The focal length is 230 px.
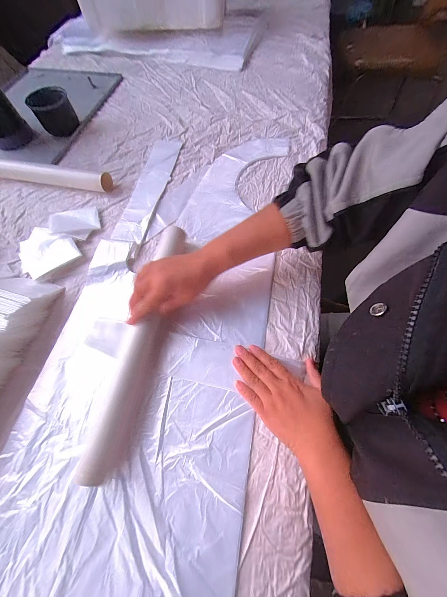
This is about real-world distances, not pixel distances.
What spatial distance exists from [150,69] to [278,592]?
1.144 metres

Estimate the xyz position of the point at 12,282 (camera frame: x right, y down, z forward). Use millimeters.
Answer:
(-359, -28, 396)

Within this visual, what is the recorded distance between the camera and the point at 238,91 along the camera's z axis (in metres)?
0.636

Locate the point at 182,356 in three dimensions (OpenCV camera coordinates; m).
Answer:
(-0.060, 0.085, 0.340)

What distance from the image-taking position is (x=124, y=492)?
10.72 inches

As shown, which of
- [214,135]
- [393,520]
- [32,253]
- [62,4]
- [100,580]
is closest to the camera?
[393,520]

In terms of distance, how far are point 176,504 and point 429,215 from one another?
37.6 cm

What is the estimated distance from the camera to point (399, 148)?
21.5cm

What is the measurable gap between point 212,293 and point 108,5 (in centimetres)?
104.1

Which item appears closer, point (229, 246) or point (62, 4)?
point (229, 246)

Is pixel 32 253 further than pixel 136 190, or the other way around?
pixel 136 190

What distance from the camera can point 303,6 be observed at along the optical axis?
2.841 feet

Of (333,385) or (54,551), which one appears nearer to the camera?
(333,385)

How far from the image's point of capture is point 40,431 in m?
0.302

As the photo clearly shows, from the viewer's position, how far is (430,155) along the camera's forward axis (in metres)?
0.194

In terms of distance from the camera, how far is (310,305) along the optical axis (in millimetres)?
372

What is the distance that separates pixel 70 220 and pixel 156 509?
48.1 cm

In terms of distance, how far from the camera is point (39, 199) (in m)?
0.500

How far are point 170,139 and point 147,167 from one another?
106 mm

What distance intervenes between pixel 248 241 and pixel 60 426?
34.8cm

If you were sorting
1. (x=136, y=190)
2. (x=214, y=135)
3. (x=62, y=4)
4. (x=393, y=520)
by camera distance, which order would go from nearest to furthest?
(x=393, y=520) → (x=136, y=190) → (x=214, y=135) → (x=62, y=4)

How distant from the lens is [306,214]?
29.3 centimetres

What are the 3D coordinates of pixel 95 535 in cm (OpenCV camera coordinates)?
(-14.1, 26.1, 25.7)
